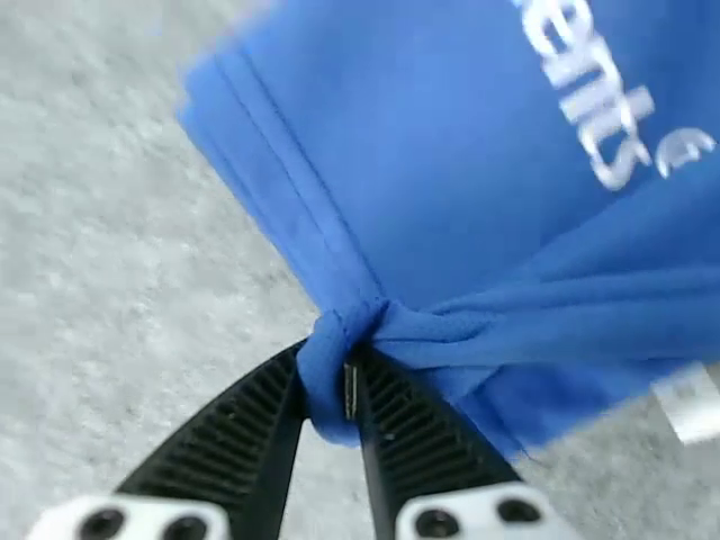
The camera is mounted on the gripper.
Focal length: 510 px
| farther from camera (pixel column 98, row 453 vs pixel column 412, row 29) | Pixel column 98, row 453 |
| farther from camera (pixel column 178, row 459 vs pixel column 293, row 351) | Pixel column 293, row 351 |
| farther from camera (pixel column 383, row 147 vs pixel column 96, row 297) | Pixel column 96, row 297 |
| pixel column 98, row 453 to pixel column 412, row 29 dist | 6.7 inches |
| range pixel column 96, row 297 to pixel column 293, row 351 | 3.1 inches |
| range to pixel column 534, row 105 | 4.6 inches |
